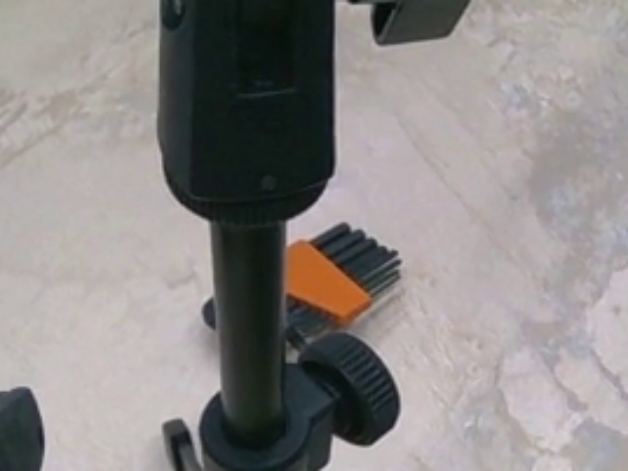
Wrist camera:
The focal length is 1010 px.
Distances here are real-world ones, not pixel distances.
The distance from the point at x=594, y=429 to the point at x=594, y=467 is 1.6 centimetres.
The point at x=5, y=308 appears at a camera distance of 39.0 centimetres.
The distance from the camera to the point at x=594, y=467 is 34.9 centimetres.
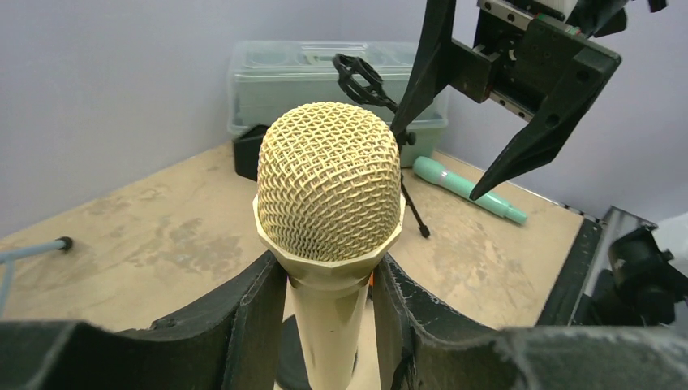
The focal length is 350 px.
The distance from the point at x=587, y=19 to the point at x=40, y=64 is 67.4 centimetres.
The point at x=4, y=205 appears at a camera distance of 54.3 centimetres.
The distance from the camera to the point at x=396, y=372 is 7.3 centimetres.
